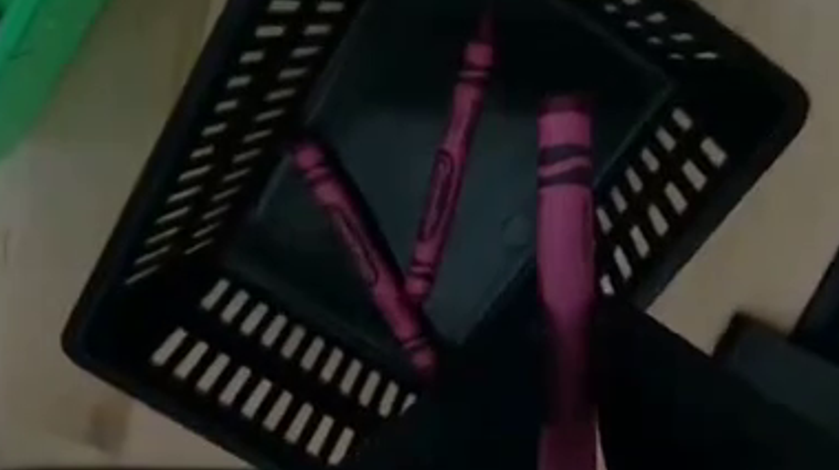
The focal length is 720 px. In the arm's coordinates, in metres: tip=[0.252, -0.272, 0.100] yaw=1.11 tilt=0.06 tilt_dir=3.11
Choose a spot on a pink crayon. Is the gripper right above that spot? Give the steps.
Pink crayon: pixel (561, 276)
Spot straight below the gripper: (551, 167)
Offset right in the image ≈ -0.003 m
Offset up in the image ≈ 0.012 m (measured parallel to the ground, though from here the point appears below the landing spot)
Image right, in the arm's axes = (cos(yaw), sin(yaw)) = (cos(1.11), sin(1.11)) = (0.445, 0.896)
Image up, in the arm's axes = (-sin(yaw), cos(yaw)) = (-0.896, 0.445)
Move = offset right × image right + offset up × image up = -0.003 × (0.445, 0.896) + 0.012 × (-0.896, 0.445) = (-0.012, 0.003) m
Target = tip + move = (0.252, -0.272) + (-0.012, 0.003) = (0.240, -0.269) m
Length of the move = √((-0.012)² + 0.003²) = 0.012 m
Lined up (within 0.02 m)? 0.012 < 0.02, so yes
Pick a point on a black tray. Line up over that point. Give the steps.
Black tray: pixel (678, 168)
Spot straight below the gripper: (551, 167)
Offset right in the image ≈ 0.030 m
Offset up in the image ≈ 0.008 m
Image right, in the arm's axes = (cos(yaw), sin(yaw)) = (cos(1.11), sin(1.11)) = (0.445, 0.896)
Image up, in the arm's axes = (-sin(yaw), cos(yaw)) = (-0.896, 0.445)
Move = offset right × image right + offset up × image up = 0.030 × (0.445, 0.896) + 0.008 × (-0.896, 0.445) = (0.006, 0.030) m
Target = tip + move = (0.252, -0.272) + (0.006, 0.030) = (0.258, -0.242) m
Length of the move = √(0.006² + 0.030²) = 0.031 m
Lined up to begin with (within 0.02 m)? 0.031 ≥ 0.02, so no
